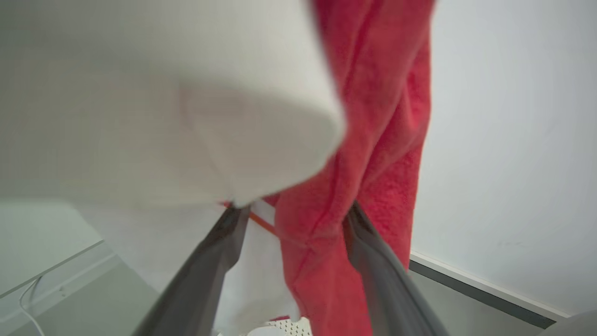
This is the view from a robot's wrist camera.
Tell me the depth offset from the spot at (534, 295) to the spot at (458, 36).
-107 millimetres
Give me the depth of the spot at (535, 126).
405 millimetres
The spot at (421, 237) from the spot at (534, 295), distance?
285 millimetres
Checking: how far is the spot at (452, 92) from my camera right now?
462 millimetres
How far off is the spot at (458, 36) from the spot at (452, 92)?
101 millimetres
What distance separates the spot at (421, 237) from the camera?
652 millimetres
